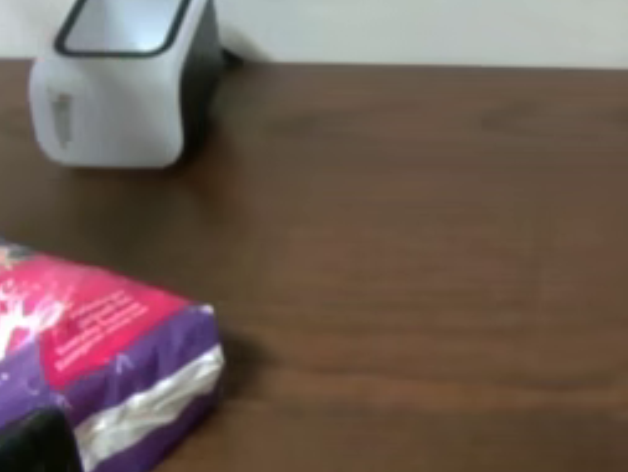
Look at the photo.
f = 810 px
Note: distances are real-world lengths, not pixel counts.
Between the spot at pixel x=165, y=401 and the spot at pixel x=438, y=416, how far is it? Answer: about 10.0cm
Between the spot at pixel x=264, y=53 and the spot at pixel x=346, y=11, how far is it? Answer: about 7.3cm
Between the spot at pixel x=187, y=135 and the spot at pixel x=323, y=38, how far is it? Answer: about 16.0cm
